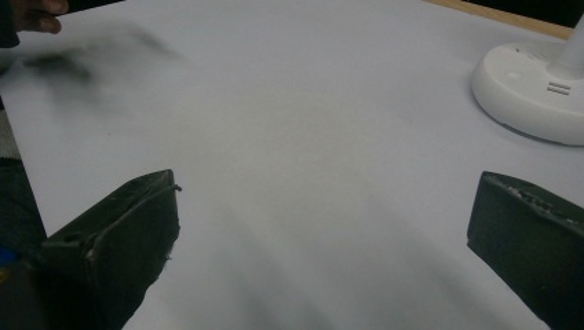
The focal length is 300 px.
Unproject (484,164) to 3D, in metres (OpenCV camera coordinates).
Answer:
(0.138, 0.000, 0.213)

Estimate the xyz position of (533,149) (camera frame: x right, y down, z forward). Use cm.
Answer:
(18.1, -1.2, 22.1)

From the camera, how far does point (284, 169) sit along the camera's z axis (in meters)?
0.217

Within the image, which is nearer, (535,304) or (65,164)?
(535,304)

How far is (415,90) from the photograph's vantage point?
27.9 centimetres

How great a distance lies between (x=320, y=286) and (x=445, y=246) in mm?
76

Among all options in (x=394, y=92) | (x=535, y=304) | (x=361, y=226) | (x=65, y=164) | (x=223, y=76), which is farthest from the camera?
(x=223, y=76)

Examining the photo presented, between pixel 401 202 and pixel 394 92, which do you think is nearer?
pixel 401 202

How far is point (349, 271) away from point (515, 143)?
170 mm

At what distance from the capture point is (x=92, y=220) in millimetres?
62

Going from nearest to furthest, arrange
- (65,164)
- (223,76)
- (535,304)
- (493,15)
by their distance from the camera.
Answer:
(535,304), (65,164), (223,76), (493,15)

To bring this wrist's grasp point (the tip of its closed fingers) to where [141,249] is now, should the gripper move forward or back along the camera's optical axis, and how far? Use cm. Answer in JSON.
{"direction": "back", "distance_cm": 4.4}

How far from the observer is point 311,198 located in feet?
0.649

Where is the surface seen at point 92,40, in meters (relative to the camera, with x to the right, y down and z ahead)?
(-0.248, -0.155, 0.371)

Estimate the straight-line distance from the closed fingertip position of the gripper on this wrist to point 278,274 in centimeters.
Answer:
7.6

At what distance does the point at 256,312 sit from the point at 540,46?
32.6 cm

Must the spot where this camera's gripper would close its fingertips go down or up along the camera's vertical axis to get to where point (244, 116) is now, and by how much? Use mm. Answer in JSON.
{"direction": "up", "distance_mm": 49}

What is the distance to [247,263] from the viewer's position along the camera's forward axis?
0.554 ft

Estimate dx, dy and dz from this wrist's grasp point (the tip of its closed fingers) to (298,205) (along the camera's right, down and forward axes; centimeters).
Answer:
(-0.5, 2.0, 8.2)

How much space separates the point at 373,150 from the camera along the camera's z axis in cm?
22.7

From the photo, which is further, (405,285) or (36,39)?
(36,39)

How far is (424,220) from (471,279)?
4.0 centimetres

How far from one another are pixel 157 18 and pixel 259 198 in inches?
13.85

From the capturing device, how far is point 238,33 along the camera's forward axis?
1.223 ft

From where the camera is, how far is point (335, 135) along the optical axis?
23.9 centimetres

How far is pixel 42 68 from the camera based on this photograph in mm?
329

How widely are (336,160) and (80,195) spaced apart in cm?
18.1
